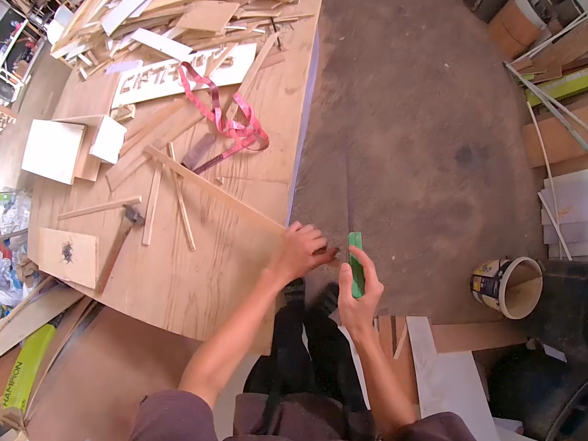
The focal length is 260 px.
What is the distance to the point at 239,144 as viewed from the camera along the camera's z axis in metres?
0.63

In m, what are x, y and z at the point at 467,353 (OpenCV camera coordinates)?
(0.912, 0.734, 1.022)

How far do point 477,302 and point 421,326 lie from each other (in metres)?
0.43

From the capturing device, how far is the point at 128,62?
2.237ft

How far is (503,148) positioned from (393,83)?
2.974 ft

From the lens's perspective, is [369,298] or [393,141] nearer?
[369,298]

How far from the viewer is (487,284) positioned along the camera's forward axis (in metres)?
1.04

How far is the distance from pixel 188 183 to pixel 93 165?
385mm

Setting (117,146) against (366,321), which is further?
(117,146)

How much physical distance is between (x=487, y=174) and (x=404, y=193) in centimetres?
63.8

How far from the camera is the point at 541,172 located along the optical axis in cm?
118.3

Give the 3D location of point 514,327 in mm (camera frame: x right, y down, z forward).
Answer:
(1250, 645, 988)

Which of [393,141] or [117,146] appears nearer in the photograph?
[117,146]

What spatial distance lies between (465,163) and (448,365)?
47.99 inches

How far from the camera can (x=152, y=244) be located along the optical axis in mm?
638

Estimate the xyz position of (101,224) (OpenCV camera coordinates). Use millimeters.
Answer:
(-604, 20, 645)

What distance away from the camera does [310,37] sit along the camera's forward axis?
634mm

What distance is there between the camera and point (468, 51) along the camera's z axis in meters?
1.33

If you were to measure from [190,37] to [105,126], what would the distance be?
400 millimetres

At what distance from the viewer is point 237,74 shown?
61.6 cm

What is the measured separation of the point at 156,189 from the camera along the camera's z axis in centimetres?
64.2

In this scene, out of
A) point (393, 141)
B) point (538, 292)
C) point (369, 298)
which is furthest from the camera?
point (393, 141)

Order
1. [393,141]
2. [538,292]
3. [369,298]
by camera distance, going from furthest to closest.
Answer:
[393,141] → [538,292] → [369,298]
